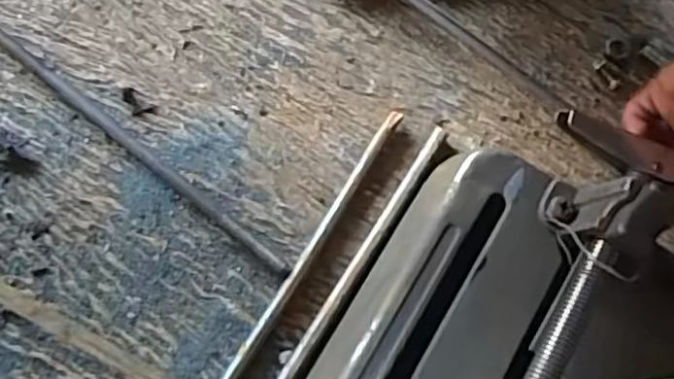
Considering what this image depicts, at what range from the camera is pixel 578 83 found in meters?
0.55

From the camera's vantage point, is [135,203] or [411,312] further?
[135,203]

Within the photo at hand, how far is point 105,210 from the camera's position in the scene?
47.0 centimetres

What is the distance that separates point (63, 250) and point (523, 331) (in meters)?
0.32

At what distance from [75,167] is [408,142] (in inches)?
10.27

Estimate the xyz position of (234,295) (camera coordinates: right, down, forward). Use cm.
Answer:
(-7.7, 7.7, 47.6)

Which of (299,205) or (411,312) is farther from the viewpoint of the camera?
(299,205)

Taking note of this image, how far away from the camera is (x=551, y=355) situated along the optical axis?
15.81 inches

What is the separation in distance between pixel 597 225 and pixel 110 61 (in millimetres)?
366

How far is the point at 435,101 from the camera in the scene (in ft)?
1.73

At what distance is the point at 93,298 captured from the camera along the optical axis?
1.509 ft

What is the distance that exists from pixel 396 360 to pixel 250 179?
0.17m

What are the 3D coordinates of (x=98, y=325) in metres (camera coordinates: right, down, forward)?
(-0.173, 0.097, 0.457)

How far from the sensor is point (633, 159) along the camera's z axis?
42.9 centimetres

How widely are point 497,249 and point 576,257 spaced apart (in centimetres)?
4.6

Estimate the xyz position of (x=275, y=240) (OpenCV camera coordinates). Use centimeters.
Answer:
(-4.9, 3.7, 48.8)

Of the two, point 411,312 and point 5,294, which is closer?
point 5,294

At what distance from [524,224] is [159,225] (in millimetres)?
257

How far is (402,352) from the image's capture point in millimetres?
420

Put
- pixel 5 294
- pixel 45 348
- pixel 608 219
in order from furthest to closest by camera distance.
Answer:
pixel 45 348, pixel 608 219, pixel 5 294

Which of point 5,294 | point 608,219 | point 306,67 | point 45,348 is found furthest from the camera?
point 306,67

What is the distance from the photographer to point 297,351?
47.0 cm

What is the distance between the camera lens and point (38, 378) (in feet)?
1.46
